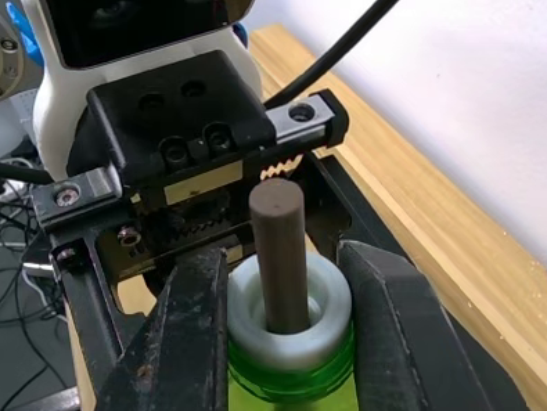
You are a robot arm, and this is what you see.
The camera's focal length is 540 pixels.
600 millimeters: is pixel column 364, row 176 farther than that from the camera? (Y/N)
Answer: N
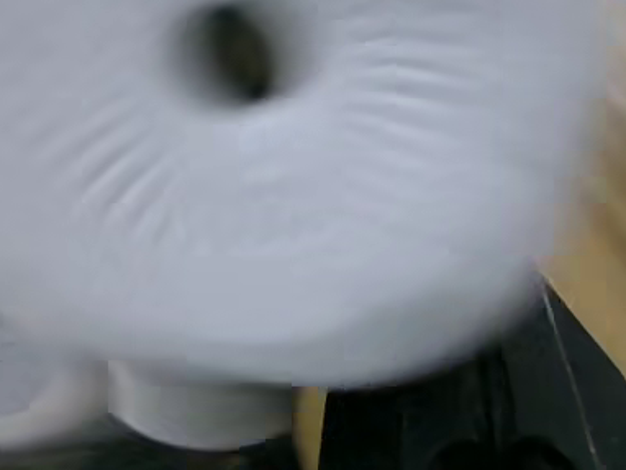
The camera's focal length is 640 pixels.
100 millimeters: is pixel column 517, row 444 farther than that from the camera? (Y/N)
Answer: N
